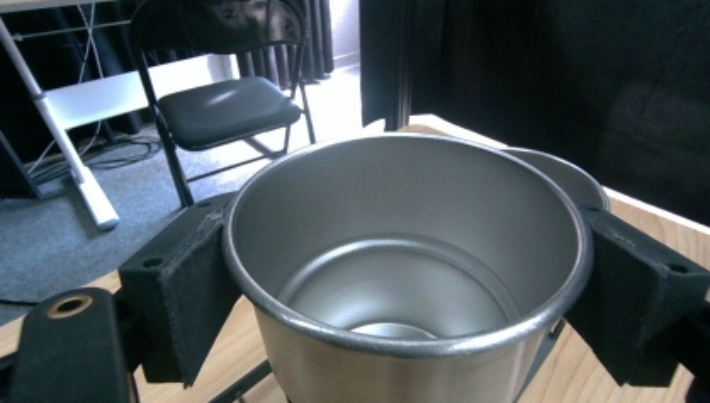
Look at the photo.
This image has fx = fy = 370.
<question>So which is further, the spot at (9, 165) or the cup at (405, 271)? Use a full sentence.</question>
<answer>Between the spot at (9, 165) and the cup at (405, 271), the object deeper in the scene is the spot at (9, 165).</answer>
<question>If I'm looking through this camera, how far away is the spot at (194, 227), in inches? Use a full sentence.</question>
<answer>The camera is separated from the spot at (194, 227) by 3.1 in.</answer>
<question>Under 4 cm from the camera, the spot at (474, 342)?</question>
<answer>No</answer>
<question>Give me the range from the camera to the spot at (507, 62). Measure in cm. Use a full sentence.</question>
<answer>The spot at (507, 62) lies at roughly 128.8 cm from the camera.</answer>
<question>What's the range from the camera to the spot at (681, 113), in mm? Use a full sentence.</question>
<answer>The z-distance from the camera to the spot at (681, 113) is 971 mm.</answer>
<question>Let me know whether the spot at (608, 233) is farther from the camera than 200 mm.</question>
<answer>No</answer>
